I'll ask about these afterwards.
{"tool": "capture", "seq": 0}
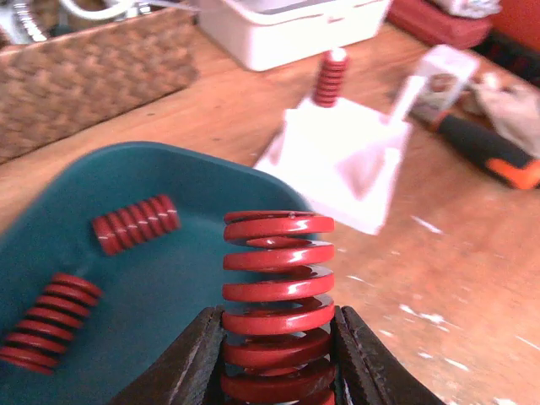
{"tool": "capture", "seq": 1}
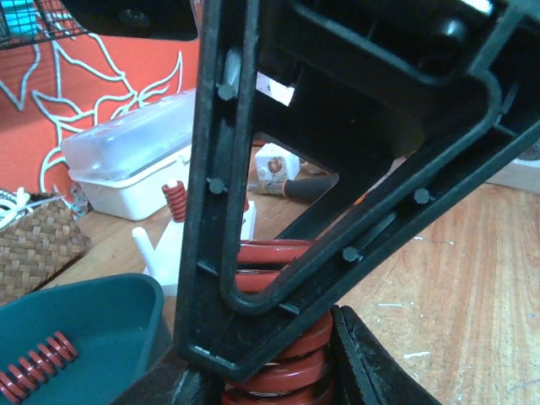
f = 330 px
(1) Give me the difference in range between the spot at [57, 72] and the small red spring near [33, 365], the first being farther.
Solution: Around 279mm, I think.
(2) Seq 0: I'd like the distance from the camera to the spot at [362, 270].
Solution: Its depth is about 264mm.
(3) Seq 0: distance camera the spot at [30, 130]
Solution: Close to 268mm.
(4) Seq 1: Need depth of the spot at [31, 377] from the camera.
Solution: About 266mm.
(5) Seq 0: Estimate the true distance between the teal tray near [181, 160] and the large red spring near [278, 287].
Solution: Just about 174mm.
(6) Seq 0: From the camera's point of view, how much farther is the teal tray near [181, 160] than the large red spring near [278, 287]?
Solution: The teal tray near [181, 160] sits 154mm further back.
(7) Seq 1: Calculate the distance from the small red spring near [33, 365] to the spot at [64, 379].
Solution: Just about 26mm.
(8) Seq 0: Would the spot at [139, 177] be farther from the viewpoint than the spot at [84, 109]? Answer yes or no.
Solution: No.
